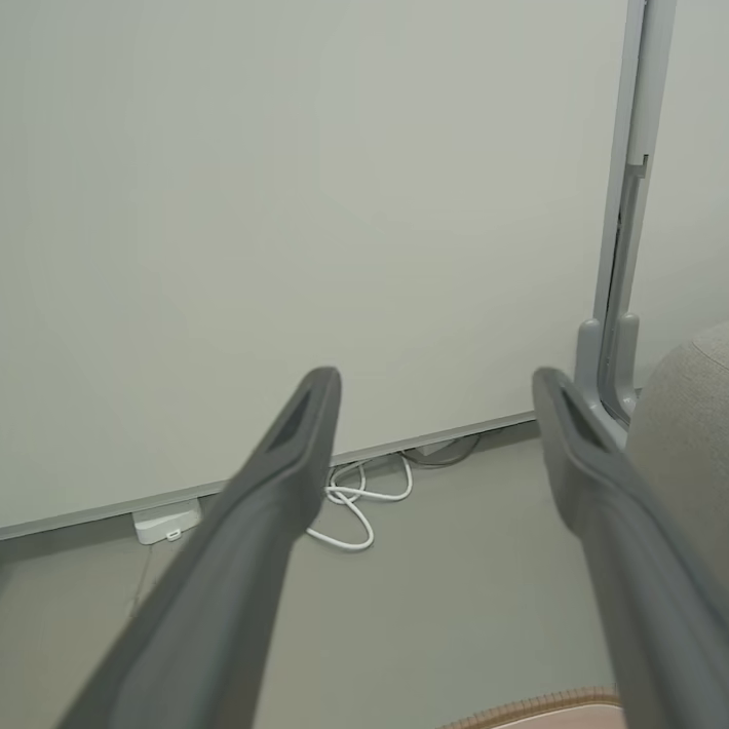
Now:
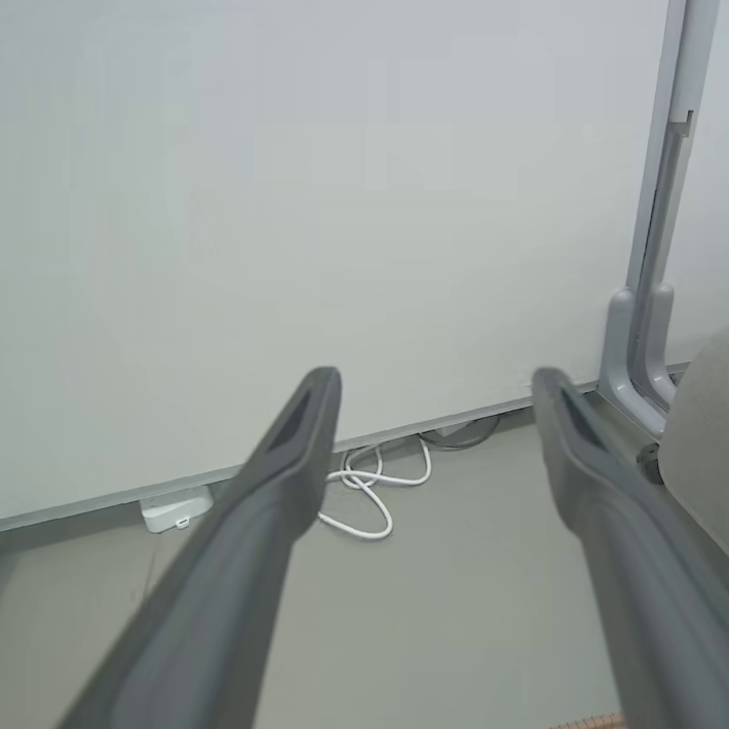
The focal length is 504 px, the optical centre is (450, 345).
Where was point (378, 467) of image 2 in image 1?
[361, 484]
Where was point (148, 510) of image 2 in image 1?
[140, 523]
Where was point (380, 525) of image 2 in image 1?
[362, 537]
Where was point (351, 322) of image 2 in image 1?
[337, 344]
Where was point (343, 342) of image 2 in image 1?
[329, 362]
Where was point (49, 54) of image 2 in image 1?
[71, 103]
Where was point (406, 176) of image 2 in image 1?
[388, 211]
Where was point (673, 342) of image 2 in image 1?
[639, 367]
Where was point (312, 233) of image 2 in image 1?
[302, 262]
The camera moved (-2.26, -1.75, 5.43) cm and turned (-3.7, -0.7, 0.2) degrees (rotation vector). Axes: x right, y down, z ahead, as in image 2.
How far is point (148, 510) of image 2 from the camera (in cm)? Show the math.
Match in image 1: (140, 523)
Lens distortion: small
With the camera's turn undone = (140, 523) rotated by (3.7, 0.7, -0.2) degrees = (155, 487)
Shift in y = 487 − 510 = -23 px
Pixels from centre = 487 − 345 = 142 px
Depth = (focal length × move down − pixels from centre × move ahead) ÷ shift = (504 × (-1.75) − 142 × 5.43) ÷ (-23) = (-882 − 771.06) ÷ (-23) = -1653.06 ÷ (-23) = 71.9 cm
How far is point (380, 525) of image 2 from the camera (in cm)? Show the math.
Match in image 1: (362, 537)
Lens distortion: small
With the camera's turn undone = (362, 537) rotated by (3.7, 0.7, -0.2) degrees = (371, 501)
Shift in y = 501 − 525 = -24 px
Pixels from centre = 501 − 345 = 156 px
Depth = (focal length × move down − pixels from centre × move ahead) ÷ shift = (504 × (-1.75) − 156 × 5.43) ÷ (-24) = (-882 − 847.08) ÷ (-24) = -1729.08 ÷ (-24) = 72.0 cm
